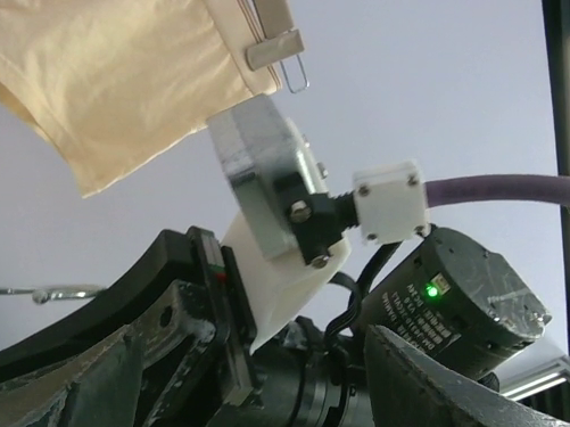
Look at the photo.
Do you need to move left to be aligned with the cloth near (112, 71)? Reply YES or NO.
YES.
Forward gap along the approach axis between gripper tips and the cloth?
About 0.312 metres.
